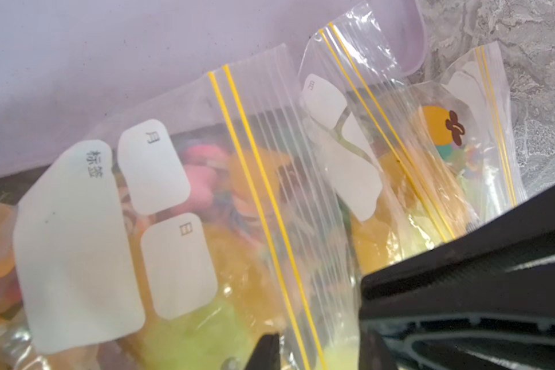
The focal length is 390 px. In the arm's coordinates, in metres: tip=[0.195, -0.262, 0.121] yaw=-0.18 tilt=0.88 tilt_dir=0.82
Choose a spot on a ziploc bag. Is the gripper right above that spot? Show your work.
Ziploc bag: pixel (178, 239)
Where the gripper would land: (199, 294)
Offset right in the image ≈ -0.027 m
Offset up in the image ≈ 0.025 m
Image right, in the arm's axes = (cos(yaw), sin(yaw)) = (cos(-0.18), sin(-0.18)) = (0.984, -0.179)
Image up, in the arm's axes = (-sin(yaw), cos(yaw)) = (0.179, 0.984)
Move = offset right × image right + offset up × image up = -0.027 × (0.984, -0.179) + 0.025 × (0.179, 0.984) = (-0.022, 0.029) m
Goal = tip + move = (0.195, -0.262) + (-0.022, 0.029) = (0.173, -0.233) m
Length of the move = √((-0.022)² + 0.029²) = 0.036 m
Lined up (within 0.02 m)? 0.036 ≥ 0.02, so no
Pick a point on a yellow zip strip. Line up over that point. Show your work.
Yellow zip strip: pixel (297, 325)
Where the gripper would land: (199, 294)
Offset right in the image ≈ 0.011 m
Offset up in the image ≈ -0.001 m
Image right, in the arm's axes = (cos(yaw), sin(yaw)) = (cos(-0.18), sin(-0.18)) = (0.984, -0.179)
Image up, in the arm's axes = (-sin(yaw), cos(yaw)) = (0.179, 0.984)
Move = offset right × image right + offset up × image up = 0.011 × (0.984, -0.179) + (-0.001) × (0.179, 0.984) = (0.011, -0.003) m
Goal = tip + move = (0.195, -0.262) + (0.011, -0.003) = (0.206, -0.265) m
Length of the move = √(0.011² + (-0.003)²) = 0.011 m
Already lined up (within 0.02 m)? 0.011 < 0.02, so yes
